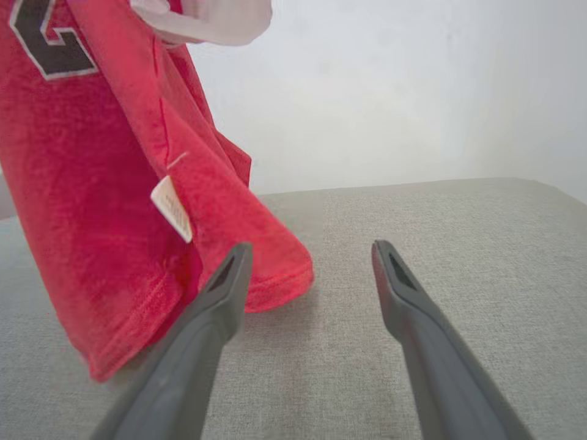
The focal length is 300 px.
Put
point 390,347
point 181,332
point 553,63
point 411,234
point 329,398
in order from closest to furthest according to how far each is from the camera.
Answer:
point 181,332 → point 329,398 → point 390,347 → point 411,234 → point 553,63

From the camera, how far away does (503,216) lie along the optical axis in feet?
1.108

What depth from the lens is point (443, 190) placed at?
1.392 ft

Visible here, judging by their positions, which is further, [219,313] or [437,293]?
[437,293]

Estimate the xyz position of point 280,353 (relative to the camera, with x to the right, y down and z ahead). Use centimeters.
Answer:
(-1.0, 9.7, 21.2)

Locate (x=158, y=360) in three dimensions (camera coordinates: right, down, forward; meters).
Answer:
(-0.030, 0.031, 0.067)

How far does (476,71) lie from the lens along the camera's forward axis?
549 mm

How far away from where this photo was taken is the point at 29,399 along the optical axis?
21.0 centimetres

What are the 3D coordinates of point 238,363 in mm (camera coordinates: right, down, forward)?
(-39, 103, 210)

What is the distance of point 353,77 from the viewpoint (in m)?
0.579

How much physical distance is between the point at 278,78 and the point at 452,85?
0.335 m

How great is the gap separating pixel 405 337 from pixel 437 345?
0.43 inches

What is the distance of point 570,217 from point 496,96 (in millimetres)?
340

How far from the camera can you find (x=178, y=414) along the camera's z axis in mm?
58

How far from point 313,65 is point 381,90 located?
0.453 ft

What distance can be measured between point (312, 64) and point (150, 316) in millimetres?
534

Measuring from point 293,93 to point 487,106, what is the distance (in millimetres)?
385

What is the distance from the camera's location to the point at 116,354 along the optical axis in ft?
0.631

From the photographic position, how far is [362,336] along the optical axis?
213mm

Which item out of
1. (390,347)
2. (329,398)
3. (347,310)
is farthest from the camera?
(347,310)

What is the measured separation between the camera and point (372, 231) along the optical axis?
0.329m

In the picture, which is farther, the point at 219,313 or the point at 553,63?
the point at 553,63

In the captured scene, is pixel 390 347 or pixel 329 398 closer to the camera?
pixel 329 398
